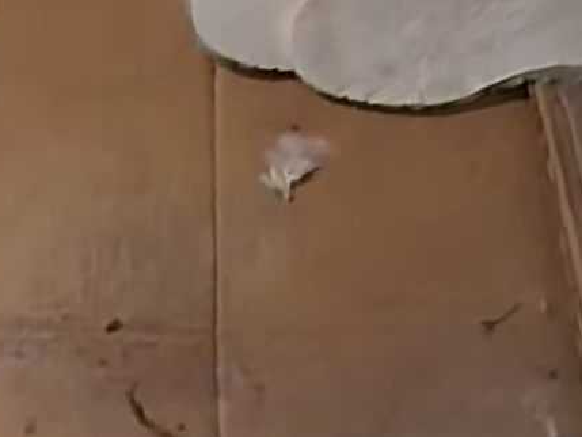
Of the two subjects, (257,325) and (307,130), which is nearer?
(257,325)

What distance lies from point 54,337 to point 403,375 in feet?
0.620

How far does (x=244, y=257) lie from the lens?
0.600 metres

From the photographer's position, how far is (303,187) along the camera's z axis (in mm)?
627

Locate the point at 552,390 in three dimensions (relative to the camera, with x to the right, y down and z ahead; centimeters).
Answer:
(13.9, 9.2, 58.8)

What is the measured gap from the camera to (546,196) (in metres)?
0.637

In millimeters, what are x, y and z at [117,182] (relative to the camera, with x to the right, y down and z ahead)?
(-102, -21, 618)

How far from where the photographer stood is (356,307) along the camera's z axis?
60.0 centimetres

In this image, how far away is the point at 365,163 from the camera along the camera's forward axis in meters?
0.643

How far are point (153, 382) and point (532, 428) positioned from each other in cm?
20.1

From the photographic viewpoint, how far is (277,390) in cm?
56.8

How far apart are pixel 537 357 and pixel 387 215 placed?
0.376 feet

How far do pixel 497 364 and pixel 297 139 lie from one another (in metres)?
0.171

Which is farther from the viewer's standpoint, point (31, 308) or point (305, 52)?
point (305, 52)

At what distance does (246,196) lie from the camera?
2.025ft

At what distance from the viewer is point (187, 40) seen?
2.175 feet

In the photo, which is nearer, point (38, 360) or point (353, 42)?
point (38, 360)

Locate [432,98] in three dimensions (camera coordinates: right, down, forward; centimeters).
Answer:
(8.6, -7.4, 66.4)

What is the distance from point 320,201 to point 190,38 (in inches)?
5.31

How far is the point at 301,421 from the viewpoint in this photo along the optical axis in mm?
562

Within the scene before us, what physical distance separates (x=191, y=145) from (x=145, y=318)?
114 mm
